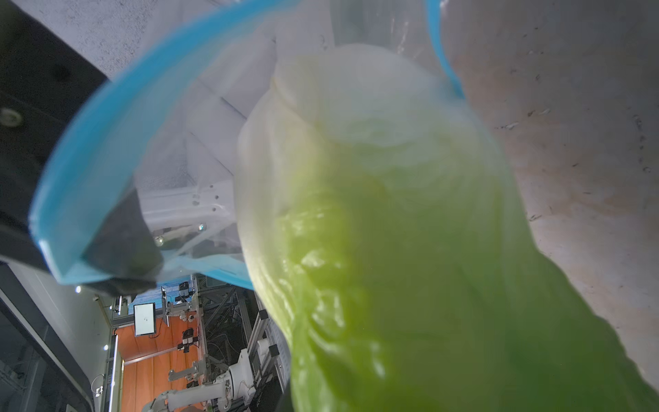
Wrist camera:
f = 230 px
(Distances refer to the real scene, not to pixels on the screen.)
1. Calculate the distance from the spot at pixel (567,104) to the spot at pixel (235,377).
1037 millimeters.
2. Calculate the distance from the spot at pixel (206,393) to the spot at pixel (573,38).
1107 millimeters.
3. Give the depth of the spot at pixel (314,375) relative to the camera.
61 millimeters.
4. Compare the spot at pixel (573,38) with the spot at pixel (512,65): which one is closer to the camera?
The spot at pixel (573,38).
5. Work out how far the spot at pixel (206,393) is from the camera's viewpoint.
795 millimeters.
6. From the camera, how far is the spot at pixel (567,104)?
172 millimeters.
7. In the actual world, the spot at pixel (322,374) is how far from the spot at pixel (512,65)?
266 millimeters.
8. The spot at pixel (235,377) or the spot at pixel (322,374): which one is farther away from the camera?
The spot at pixel (235,377).
